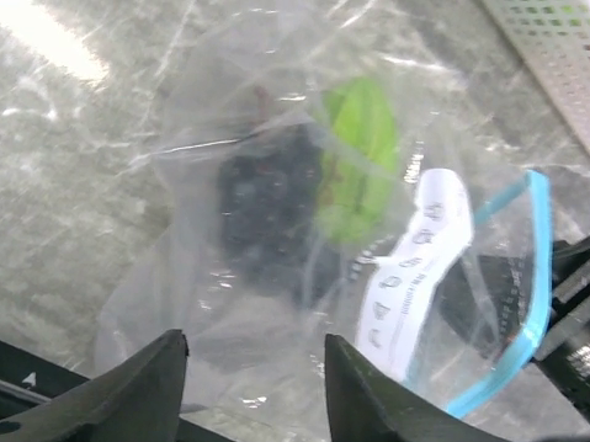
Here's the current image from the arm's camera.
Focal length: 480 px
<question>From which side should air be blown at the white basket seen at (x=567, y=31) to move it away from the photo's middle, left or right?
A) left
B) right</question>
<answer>A</answer>
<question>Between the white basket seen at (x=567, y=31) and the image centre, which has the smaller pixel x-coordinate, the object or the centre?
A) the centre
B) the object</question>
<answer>A</answer>
